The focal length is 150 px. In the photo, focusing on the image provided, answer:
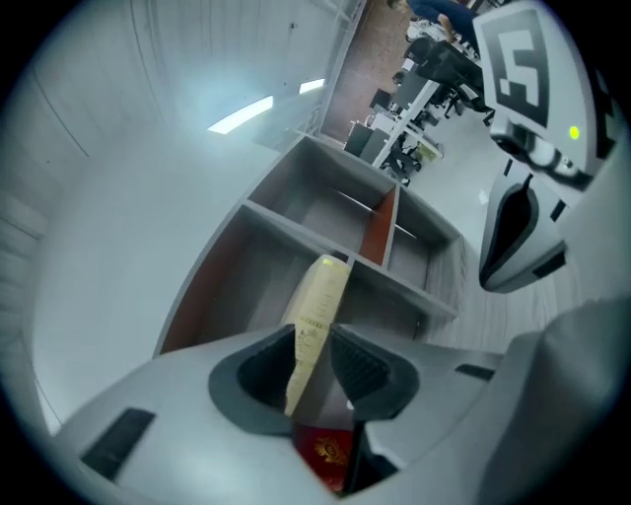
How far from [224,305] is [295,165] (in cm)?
39.3

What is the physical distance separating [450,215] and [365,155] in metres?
1.641

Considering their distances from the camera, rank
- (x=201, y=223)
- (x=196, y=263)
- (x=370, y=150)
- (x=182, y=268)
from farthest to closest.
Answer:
(x=370, y=150) > (x=201, y=223) > (x=182, y=268) > (x=196, y=263)

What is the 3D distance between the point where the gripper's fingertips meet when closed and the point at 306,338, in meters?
0.072

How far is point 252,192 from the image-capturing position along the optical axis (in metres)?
0.244

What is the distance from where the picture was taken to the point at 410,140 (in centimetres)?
235.4

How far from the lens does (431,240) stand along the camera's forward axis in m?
0.449

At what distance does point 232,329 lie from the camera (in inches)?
11.10

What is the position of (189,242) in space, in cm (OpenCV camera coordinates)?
(-32.9, -2.7, 32.3)

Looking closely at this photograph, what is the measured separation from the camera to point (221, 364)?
1.93 inches

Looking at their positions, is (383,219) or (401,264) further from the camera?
(401,264)

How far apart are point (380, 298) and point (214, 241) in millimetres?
410

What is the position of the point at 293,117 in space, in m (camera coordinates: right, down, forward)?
(-0.500, -3.080, 2.700)

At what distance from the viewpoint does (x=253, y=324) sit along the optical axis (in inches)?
11.69

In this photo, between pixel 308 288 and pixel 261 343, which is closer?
pixel 261 343

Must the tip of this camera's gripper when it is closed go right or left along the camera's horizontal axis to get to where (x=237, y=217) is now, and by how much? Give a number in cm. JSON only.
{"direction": "left", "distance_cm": 14.1}

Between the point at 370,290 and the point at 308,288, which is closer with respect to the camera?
the point at 308,288

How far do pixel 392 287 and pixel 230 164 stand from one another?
60.6 centimetres

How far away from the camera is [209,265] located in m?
0.212

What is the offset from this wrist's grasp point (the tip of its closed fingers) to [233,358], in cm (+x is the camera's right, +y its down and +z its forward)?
(-4.6, -0.4, -5.5)

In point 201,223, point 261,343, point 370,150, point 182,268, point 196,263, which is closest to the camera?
point 261,343

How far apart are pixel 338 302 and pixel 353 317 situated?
8.51 inches

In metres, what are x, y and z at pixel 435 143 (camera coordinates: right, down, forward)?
(2.022, -1.839, 1.762)

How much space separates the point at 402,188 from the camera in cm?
34.5

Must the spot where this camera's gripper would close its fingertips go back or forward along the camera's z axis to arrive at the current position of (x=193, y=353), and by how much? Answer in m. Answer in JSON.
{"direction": "back", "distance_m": 0.059}

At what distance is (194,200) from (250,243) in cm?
24.1

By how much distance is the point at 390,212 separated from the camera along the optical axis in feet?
1.035
